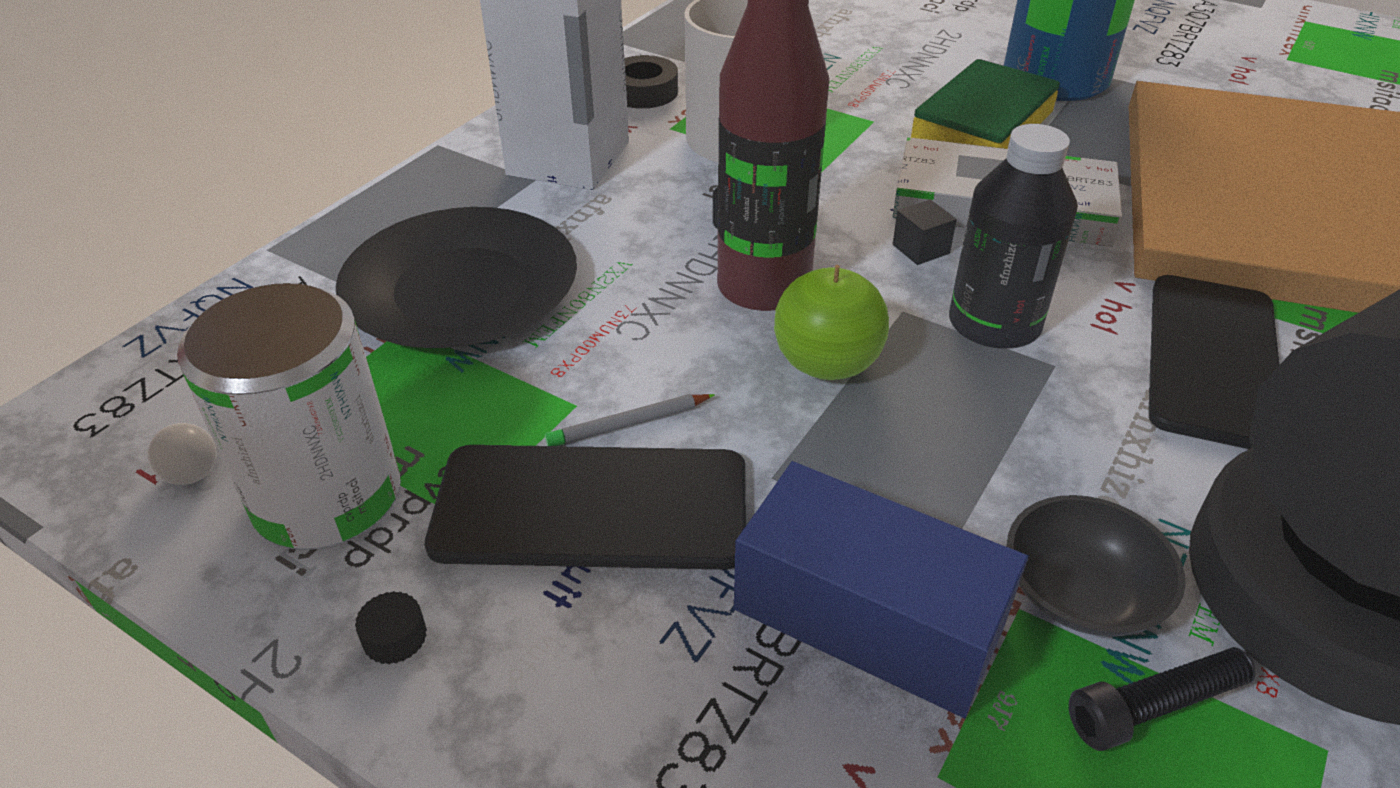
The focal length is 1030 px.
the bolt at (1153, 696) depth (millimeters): 416
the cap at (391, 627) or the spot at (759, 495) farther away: spot at (759, 495)
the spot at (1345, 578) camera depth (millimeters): 428
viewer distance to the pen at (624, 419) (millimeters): 552
